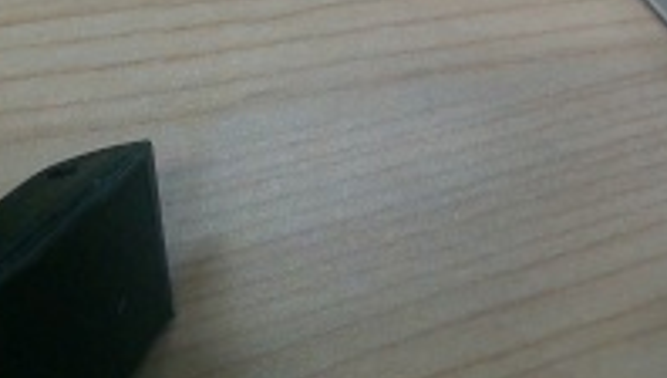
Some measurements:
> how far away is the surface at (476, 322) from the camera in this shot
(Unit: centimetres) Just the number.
9.7
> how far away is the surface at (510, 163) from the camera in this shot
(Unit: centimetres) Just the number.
10.4
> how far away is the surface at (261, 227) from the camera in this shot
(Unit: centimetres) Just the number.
10.5
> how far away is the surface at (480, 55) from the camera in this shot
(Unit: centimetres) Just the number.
11.1
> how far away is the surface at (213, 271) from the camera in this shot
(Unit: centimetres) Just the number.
10.4
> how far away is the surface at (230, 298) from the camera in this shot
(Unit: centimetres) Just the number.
10.2
